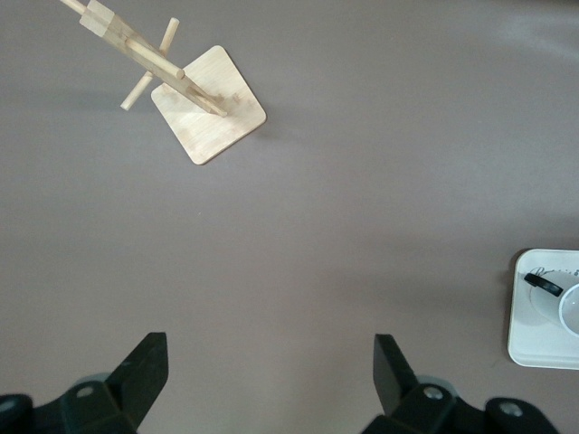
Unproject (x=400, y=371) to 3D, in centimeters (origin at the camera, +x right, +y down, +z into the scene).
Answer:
(3.7, 5.2, 12.0)

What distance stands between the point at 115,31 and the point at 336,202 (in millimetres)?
428

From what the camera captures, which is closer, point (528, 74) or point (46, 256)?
point (528, 74)

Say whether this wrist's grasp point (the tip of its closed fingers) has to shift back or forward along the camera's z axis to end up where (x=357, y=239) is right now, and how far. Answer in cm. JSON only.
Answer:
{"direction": "forward", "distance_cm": 48.0}

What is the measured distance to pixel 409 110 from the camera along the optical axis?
62.0 centimetres

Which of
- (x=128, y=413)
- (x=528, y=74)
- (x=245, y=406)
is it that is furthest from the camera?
(x=245, y=406)

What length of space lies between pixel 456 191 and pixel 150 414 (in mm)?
733

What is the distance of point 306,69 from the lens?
0.62 meters

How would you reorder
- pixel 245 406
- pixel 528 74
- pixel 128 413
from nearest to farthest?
pixel 128 413 < pixel 528 74 < pixel 245 406

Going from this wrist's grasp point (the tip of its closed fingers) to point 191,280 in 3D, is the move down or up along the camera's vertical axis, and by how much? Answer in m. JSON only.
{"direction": "down", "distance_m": 0.053}

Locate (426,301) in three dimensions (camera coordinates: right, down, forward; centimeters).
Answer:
(24.8, 14.9, 64.6)

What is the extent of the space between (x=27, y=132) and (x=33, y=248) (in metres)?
0.23

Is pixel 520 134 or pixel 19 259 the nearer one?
pixel 520 134

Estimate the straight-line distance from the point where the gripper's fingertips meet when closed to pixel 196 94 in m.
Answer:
0.44

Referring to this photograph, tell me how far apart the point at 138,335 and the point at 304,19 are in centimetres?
67.2

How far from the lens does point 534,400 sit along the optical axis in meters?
0.65

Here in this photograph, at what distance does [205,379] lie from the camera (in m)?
0.69

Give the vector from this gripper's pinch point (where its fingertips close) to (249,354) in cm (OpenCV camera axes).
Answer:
(-7.3, 19.7, 51.2)

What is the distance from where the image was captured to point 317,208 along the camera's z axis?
645 millimetres

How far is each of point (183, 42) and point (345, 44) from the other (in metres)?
0.29

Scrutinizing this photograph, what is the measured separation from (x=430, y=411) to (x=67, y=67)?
798 millimetres

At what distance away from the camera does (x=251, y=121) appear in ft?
2.08

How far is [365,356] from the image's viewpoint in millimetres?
661

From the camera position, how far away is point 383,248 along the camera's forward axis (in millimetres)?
643

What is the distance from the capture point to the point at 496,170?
2.030ft

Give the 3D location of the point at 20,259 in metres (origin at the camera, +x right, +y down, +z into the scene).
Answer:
(-0.540, 0.076, 0.690)

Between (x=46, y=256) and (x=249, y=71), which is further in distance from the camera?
(x=46, y=256)
